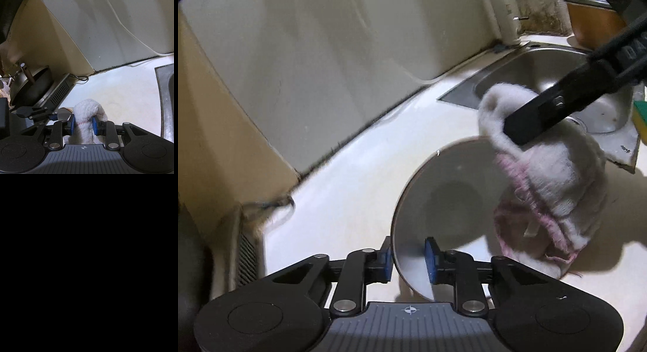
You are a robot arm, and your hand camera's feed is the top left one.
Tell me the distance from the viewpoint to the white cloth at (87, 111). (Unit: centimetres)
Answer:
~12.4 cm
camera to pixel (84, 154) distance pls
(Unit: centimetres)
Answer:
~4.8 cm
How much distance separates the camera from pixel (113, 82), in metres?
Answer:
~0.383 m
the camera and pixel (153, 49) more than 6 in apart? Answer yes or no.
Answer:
yes
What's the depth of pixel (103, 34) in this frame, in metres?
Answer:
~0.377 m
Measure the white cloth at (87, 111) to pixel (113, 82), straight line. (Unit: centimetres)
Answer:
~28.2 cm
